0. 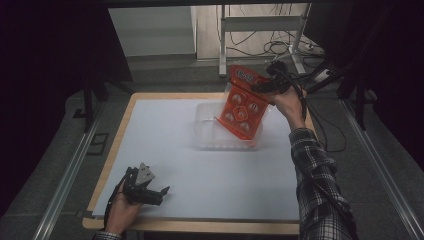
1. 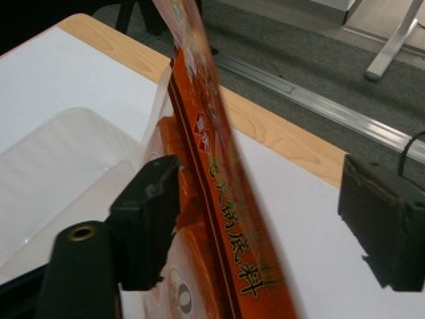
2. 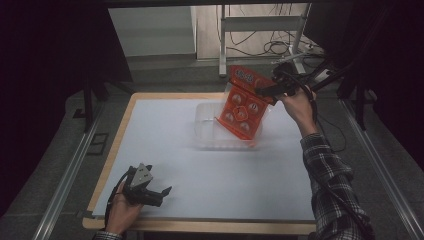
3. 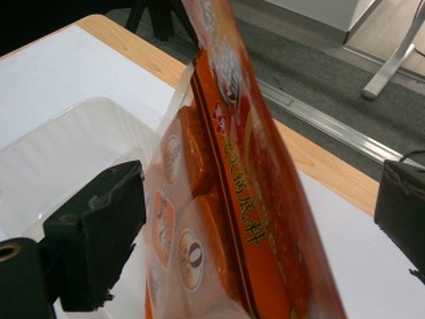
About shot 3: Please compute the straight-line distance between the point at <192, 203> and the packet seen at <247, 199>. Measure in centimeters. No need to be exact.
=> About 4cm, straight-line.
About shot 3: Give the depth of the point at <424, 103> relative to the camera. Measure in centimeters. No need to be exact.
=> About 125cm from the camera.
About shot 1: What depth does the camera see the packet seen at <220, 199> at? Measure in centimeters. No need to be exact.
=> Around 12cm.
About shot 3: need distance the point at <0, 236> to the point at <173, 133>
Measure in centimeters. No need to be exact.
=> The distance is about 25cm.
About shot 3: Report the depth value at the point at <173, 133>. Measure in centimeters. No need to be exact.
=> Roughly 20cm.
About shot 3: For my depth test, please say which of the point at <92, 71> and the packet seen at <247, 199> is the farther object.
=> the point at <92, 71>
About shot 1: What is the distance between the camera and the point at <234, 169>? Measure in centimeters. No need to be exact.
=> About 11cm.
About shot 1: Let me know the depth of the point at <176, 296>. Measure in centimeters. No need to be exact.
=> Looks like 15cm.
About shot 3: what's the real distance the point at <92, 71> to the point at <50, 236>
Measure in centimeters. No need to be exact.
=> roughly 46cm
